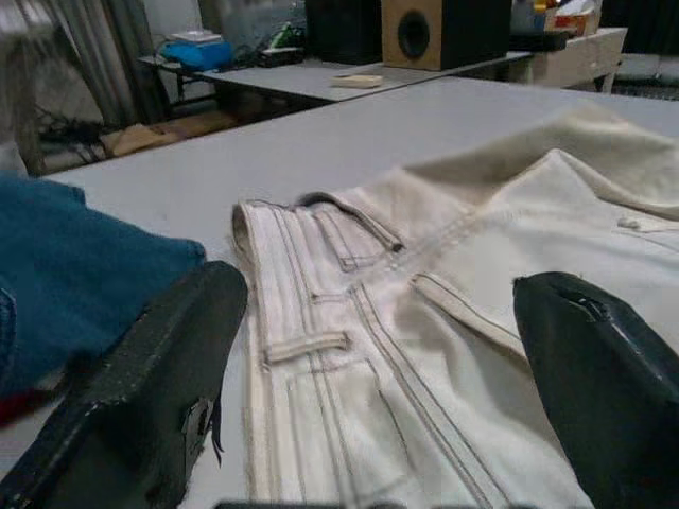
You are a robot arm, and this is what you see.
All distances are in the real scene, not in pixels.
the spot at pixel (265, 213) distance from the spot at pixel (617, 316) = 12 inches
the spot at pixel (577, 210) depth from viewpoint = 11 inches
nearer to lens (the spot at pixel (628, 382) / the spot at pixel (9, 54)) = the spot at pixel (628, 382)
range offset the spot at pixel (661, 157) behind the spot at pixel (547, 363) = 8 inches
